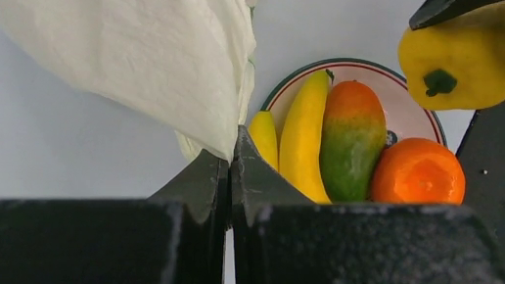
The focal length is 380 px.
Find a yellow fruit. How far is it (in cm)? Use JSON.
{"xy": [299, 149], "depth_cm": 32.6}
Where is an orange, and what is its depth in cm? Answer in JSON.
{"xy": [419, 171], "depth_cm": 33.3}
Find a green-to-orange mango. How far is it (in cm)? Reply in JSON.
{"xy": [353, 122], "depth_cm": 34.7}
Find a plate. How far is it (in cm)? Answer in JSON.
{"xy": [408, 120], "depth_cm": 39.6}
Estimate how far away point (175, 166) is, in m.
0.393
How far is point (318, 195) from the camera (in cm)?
31.6
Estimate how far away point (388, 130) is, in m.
0.399
